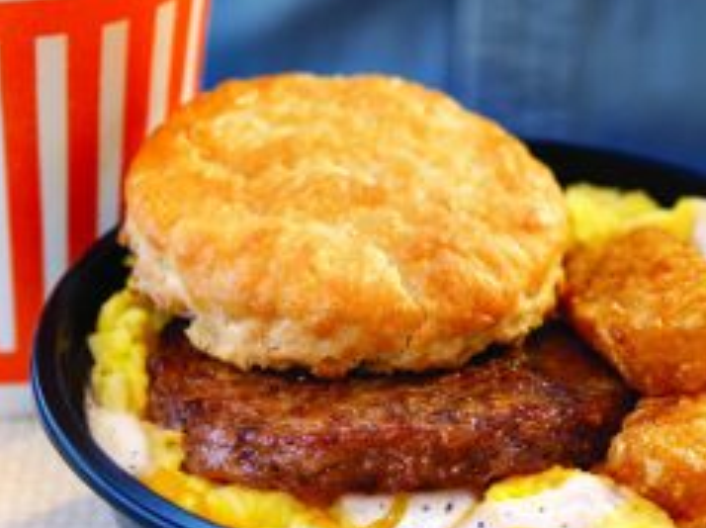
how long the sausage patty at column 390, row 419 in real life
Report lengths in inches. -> About 3.5 in.
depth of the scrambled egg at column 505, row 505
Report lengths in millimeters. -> Its depth is about 558 mm.
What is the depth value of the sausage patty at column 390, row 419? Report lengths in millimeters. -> The depth is 568 mm.
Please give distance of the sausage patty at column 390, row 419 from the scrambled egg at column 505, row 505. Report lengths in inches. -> Close to 1.1 in.
